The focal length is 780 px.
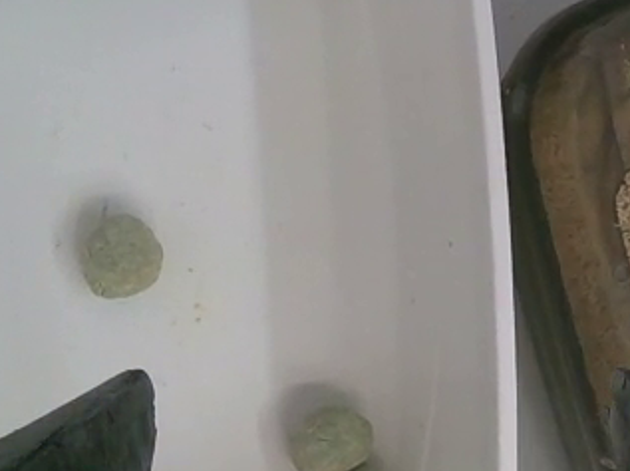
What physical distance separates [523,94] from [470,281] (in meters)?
0.078

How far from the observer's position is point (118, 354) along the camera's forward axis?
12.85 inches

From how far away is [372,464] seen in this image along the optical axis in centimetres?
34.2

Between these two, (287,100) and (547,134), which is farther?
(287,100)

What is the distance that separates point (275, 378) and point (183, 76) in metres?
0.135

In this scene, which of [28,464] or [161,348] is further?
[161,348]

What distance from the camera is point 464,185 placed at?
0.302 meters

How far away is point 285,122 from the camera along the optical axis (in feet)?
1.146

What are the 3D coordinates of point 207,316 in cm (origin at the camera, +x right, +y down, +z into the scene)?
(-4.5, 3.5, 33.6)

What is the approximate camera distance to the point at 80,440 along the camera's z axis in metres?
0.116

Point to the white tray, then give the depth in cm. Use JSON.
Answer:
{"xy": [475, 211], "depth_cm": 29.6}

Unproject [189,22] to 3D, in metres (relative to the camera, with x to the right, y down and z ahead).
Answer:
(-0.052, -0.090, 0.342)

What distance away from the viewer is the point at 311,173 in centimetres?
35.1

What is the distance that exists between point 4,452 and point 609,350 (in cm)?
25.4

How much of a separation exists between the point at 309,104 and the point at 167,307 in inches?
4.27

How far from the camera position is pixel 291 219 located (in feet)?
1.139

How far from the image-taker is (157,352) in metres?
0.330

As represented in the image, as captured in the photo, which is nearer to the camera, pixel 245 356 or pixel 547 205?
pixel 547 205
